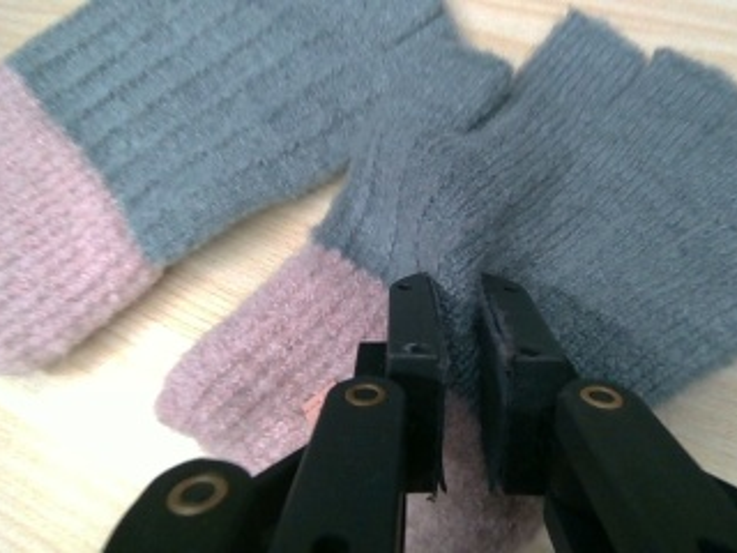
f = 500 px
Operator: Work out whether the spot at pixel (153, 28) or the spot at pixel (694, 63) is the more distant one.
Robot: spot at pixel (153, 28)
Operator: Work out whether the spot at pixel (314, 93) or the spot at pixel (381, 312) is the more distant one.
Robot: spot at pixel (314, 93)
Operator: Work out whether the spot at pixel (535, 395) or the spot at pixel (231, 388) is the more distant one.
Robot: spot at pixel (231, 388)
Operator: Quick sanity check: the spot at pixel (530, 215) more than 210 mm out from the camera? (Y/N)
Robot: N
